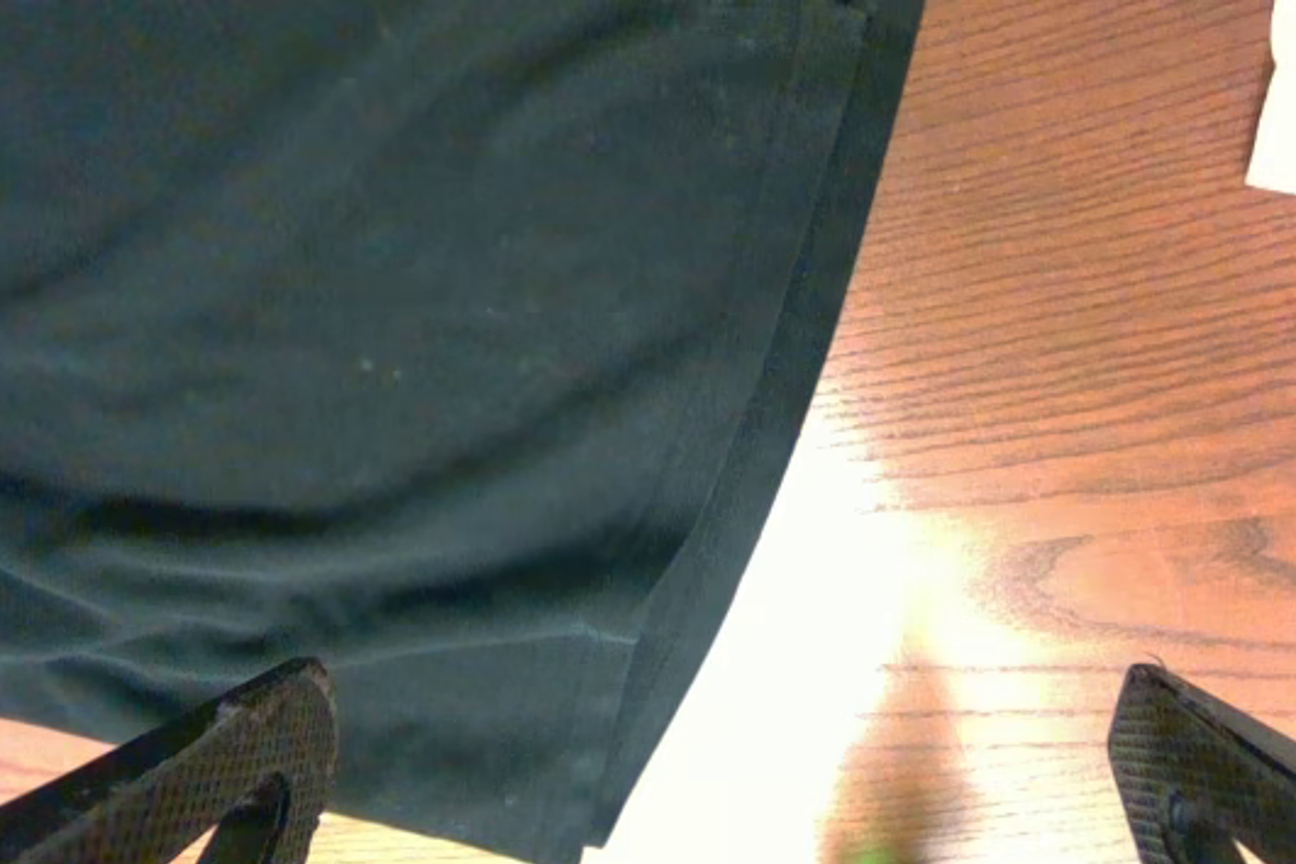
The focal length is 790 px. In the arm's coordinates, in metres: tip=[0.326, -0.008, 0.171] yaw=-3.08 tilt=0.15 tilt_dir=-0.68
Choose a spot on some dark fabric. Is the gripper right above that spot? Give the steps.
Dark fabric: pixel (399, 257)
Going straight down, the gripper lands at: (782, 364)
Gap right in the image ≈ -0.133 m
Gap up in the image ≈ 0.034 m
Image right, in the arm's axes = (cos(yaw), sin(yaw)) = (cos(-3.08), sin(-3.08)) = (-0.998, -0.062)
Image up, in the arm's axes = (-sin(yaw), cos(yaw)) = (0.062, -0.998)
Move = gap right · image right + gap up · image up = -0.133 · (-0.998, -0.062) + 0.034 · (0.062, -0.998) = (0.135, -0.026) m
New position = tip + move = (0.326, -0.008) + (0.135, -0.026) = (0.461, -0.034) m
Distance to move = √(0.135² + (-0.026)²) = 0.137 m
Lined up (within 0.02 m)? 0.137 ≥ 0.02, so no
